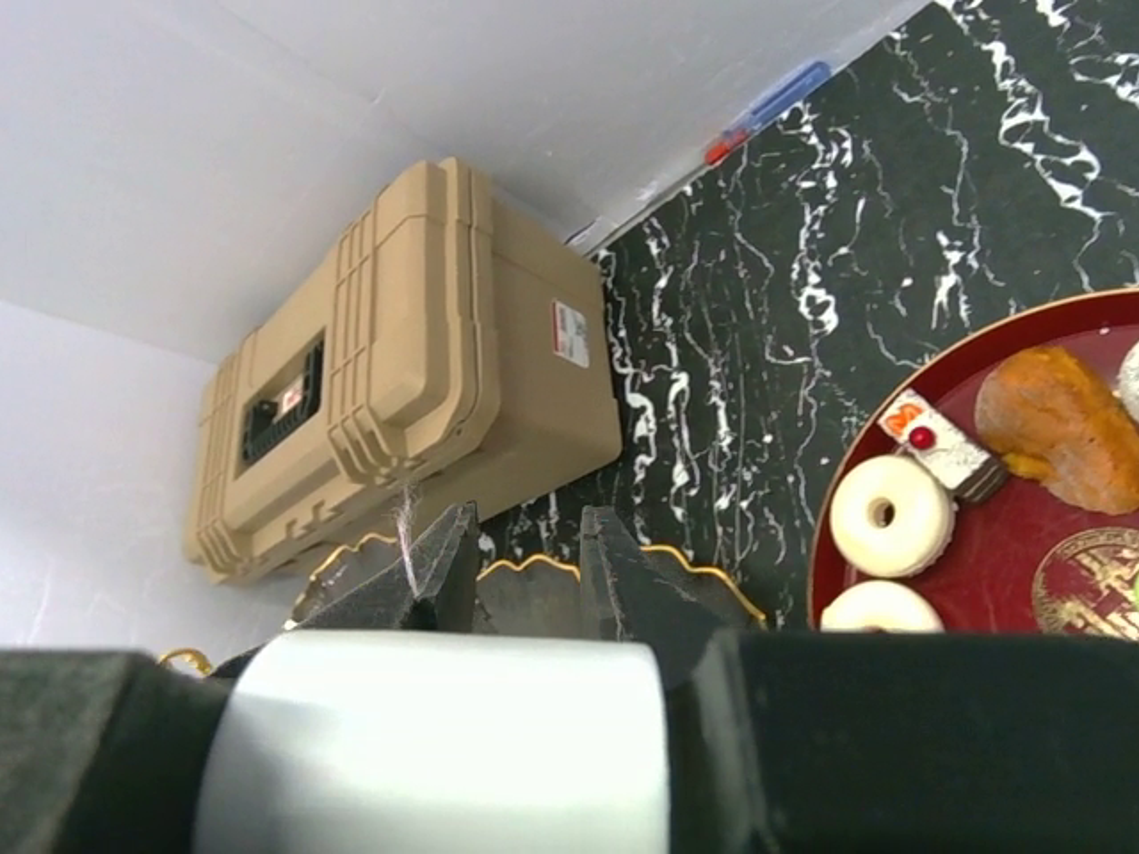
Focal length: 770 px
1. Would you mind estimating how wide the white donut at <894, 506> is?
6.8 cm.
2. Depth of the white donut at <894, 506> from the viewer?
44.6 cm.
